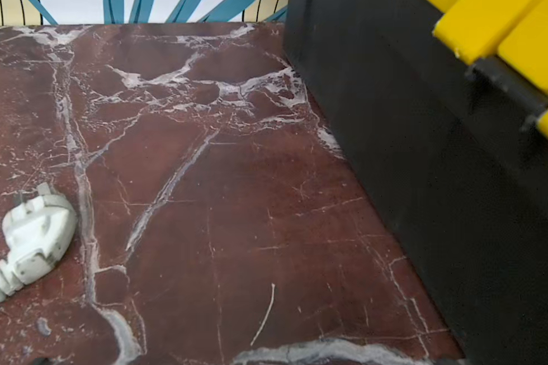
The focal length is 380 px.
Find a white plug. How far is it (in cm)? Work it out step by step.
Position in the image: (42, 219)
Edges: (2, 222), (45, 274)
Span in pixels = sqrt((45 - 2)**2 + (274 - 222)**2) = 67 px
Physical span ~ 3.4 cm
Distance from the camera = focal length * physical span / span in pixels = 380 * 3.4 / 67 = 19.3 cm
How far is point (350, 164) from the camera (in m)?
0.274
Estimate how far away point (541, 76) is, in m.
0.113
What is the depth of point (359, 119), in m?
0.248
